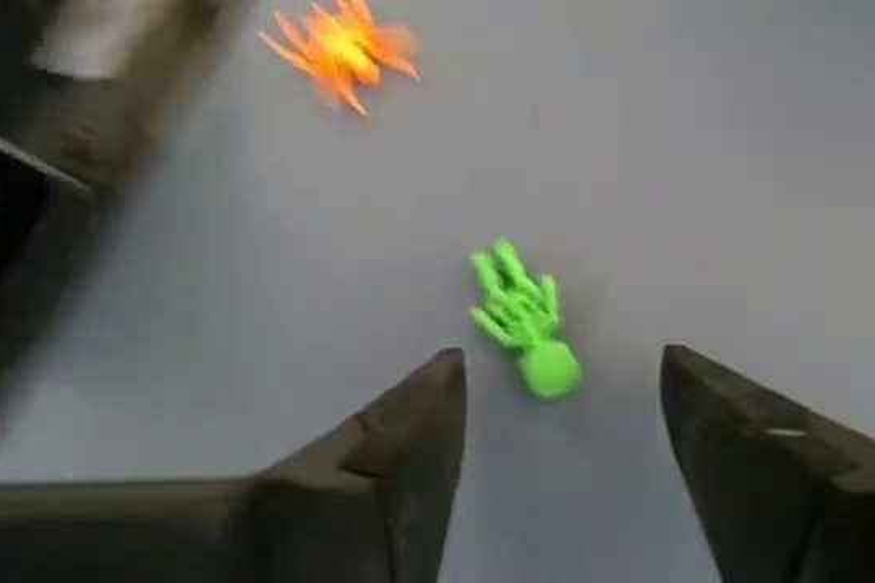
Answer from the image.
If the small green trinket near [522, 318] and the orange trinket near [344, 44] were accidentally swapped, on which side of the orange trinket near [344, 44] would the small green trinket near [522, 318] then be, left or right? left
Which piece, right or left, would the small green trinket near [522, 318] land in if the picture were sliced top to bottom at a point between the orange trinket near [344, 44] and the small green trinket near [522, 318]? right
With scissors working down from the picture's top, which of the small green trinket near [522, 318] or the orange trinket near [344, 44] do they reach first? the orange trinket
